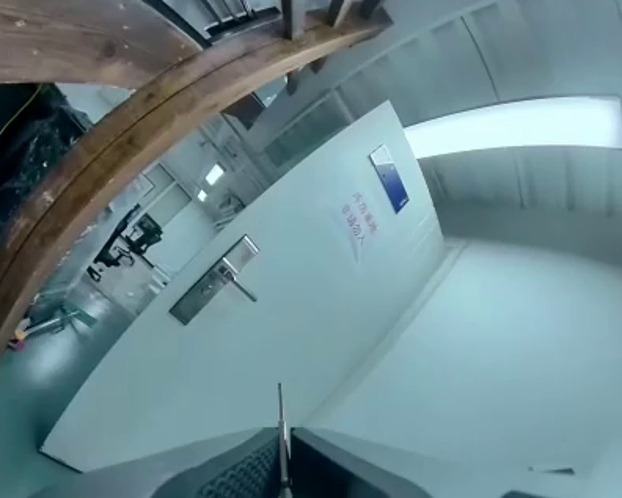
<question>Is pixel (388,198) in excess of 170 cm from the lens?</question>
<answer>no</answer>
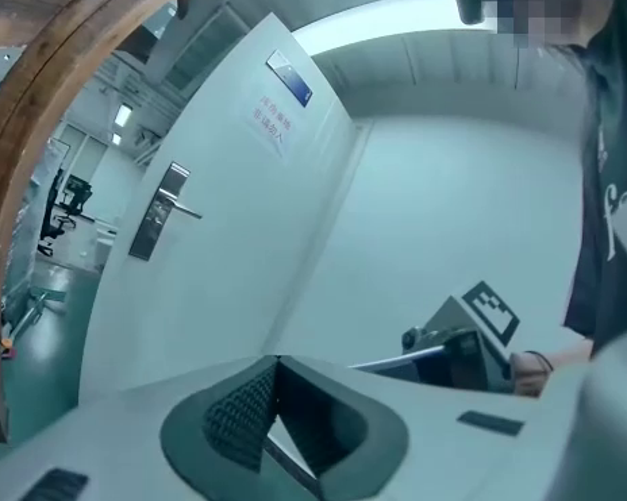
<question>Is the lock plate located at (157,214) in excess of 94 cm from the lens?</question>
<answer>no</answer>
